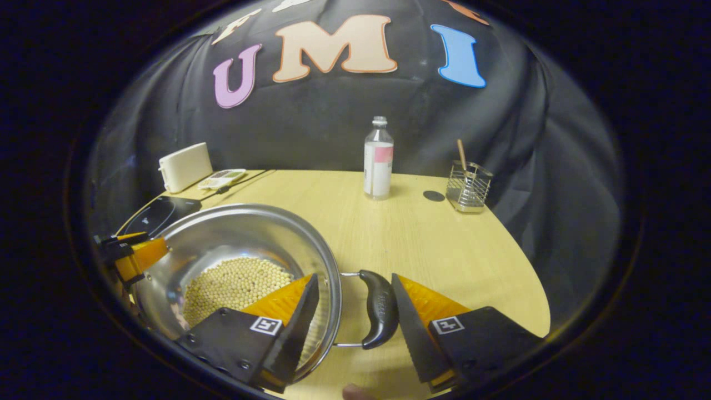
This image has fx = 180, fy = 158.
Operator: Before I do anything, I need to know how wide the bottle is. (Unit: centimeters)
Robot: 5.7 cm
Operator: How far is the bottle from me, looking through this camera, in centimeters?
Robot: 33.3 cm
